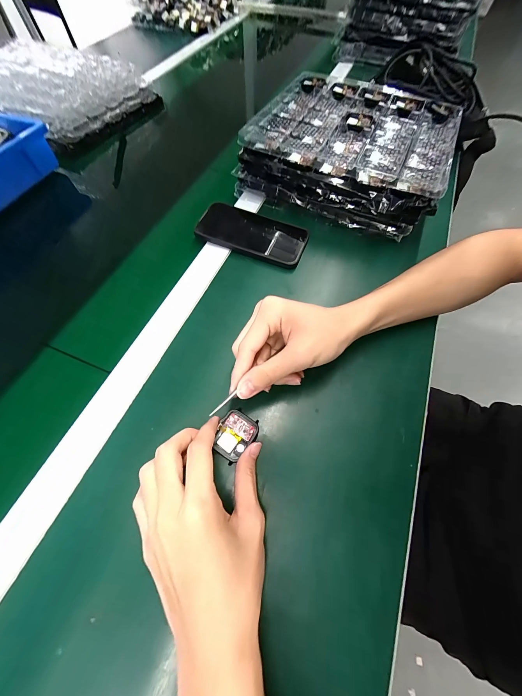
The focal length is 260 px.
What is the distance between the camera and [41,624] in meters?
0.45

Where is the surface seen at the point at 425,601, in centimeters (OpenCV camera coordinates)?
(22.0, 33.8, 34.0)

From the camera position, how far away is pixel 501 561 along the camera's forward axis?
0.34 m

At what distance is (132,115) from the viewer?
577 mm

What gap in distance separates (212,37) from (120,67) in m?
0.59

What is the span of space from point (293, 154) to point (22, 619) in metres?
0.87

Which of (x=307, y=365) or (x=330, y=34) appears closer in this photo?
(x=307, y=365)

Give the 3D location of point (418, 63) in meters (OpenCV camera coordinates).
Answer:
(0.266, -0.479, 0.430)

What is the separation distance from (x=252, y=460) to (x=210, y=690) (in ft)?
0.44

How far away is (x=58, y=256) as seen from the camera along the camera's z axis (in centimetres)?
52.0

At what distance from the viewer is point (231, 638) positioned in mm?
163

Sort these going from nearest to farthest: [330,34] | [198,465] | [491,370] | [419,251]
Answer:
[198,465] → [419,251] → [330,34] → [491,370]

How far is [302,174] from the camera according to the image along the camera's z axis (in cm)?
36.0

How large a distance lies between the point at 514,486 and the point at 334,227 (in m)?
0.47

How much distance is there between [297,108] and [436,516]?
27.34 inches

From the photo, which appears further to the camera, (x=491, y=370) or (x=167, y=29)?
(x=491, y=370)

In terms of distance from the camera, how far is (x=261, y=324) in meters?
0.23

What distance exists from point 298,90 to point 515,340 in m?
1.31

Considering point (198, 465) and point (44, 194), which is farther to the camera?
point (44, 194)

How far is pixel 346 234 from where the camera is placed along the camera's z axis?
0.40 meters

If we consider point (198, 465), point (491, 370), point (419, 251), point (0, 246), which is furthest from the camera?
point (491, 370)

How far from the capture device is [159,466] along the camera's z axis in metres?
0.21

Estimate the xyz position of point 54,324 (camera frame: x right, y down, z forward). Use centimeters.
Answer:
(-44.9, -5.1, 55.4)
